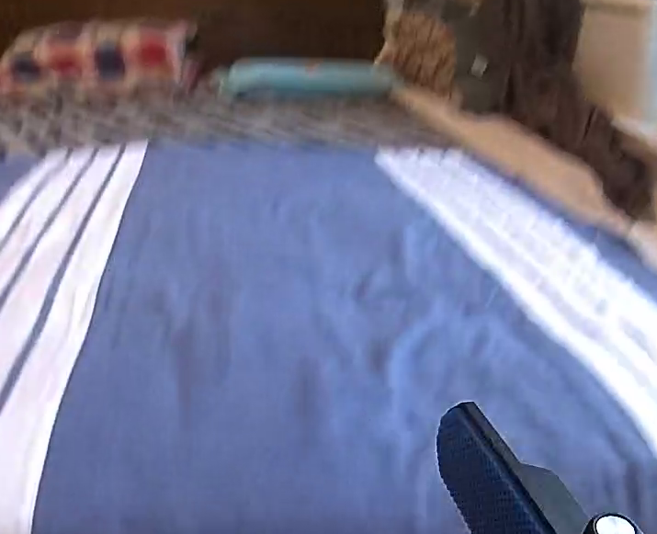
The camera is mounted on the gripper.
**Question:** Distance of the surface at column 135, row 19 from the lens, in inches?
**Answer:** 71.4

**Question:** The surface at column 98, row 189 or the surface at column 481, row 65: which one is nearer the camera?
**Answer:** surface at column 98, row 189

**Question:** Determine the additional camera distance of the surface at column 242, row 153 over the surface at column 642, row 246. Report lengths in inches.
**Answer:** 8.9

**Question:** What depth does the camera see the surface at column 361, row 292 at, in inches?
**Answer:** 23.1

**Question:** Camera-to-surface at column 534, row 28 range, in inches?
**Answer:** 54.6

